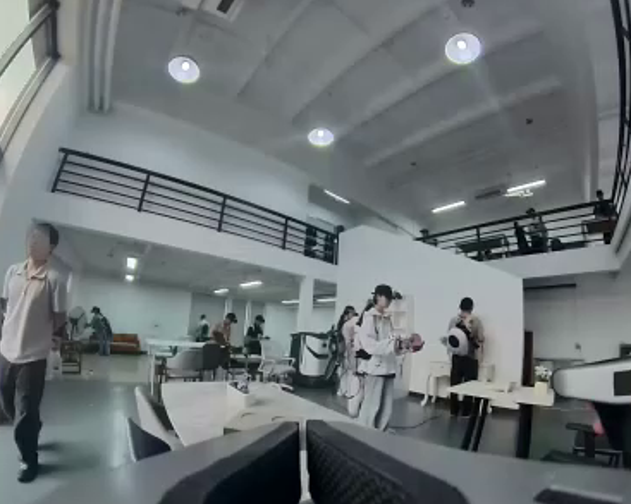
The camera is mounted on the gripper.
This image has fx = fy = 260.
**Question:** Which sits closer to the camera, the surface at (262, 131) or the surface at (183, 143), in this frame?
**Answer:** the surface at (183, 143)

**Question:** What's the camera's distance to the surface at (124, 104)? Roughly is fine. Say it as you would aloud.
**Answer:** three hundred ninety-eight centimetres

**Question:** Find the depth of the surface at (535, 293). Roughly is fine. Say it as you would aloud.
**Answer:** four hundred forty centimetres

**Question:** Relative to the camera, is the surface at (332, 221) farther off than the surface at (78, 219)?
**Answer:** yes

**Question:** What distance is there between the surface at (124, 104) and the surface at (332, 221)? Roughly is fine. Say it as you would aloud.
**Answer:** six hundred thirty-four centimetres

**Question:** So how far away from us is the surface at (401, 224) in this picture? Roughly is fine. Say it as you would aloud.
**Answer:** eight hundred forty-two centimetres

